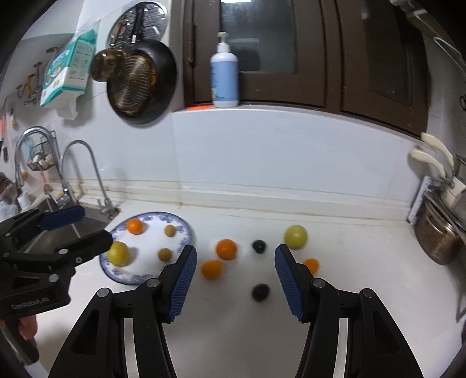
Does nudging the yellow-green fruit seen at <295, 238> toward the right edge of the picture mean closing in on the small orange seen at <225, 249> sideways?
No
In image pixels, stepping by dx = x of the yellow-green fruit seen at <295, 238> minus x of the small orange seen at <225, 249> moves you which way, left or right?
Right
